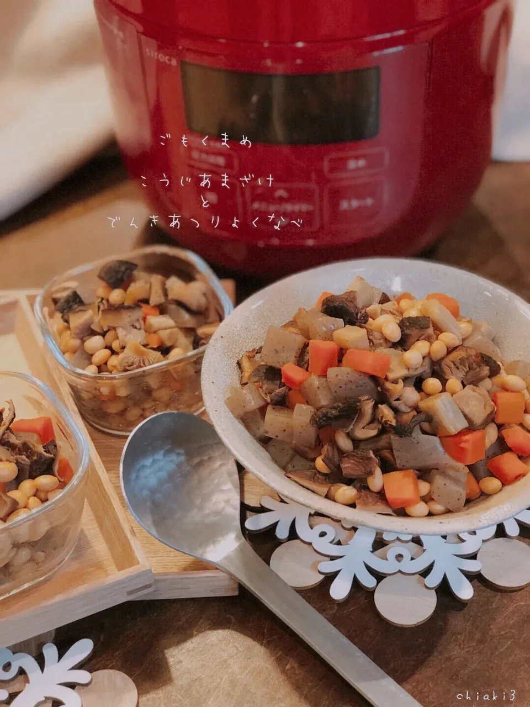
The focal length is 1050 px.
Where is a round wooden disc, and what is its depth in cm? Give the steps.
Pixel: (404, 600)
Edge pixels: (374, 593), (435, 606)
Apparent span = sqrt((435 - 374)^2 + (606 - 593)^2) = 62 px
Physical span ≈ 2.5 cm
Distance = focal length * physical span / apparent span = 1050 * 2.5 / 62 = 42.3 cm
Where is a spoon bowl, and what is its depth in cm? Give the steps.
Pixel: (182, 484)
Edge pixels: (148, 418), (221, 558)
Apparent span = sqrt((221 - 148)^2 + (558 - 418)^2) = 158 px
Physical span ≈ 6.7 cm
Distance = focal length * physical span / apparent span = 1050 * 6.7 / 158 = 44.5 cm
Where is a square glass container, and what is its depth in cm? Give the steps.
Pixel: (148, 381)
Edge pixels: (115, 433), (154, 245)
Apparent span = sqrt((154 - 115)^2 + (433 - 245)^2) = 192 px
Physical span ≈ 8.9 cm
Distance = focal length * physical span / apparent span = 1050 * 8.9 / 192 = 48.7 cm
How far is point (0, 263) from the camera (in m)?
0.617
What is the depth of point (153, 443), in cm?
45.2
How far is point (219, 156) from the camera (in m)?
0.480
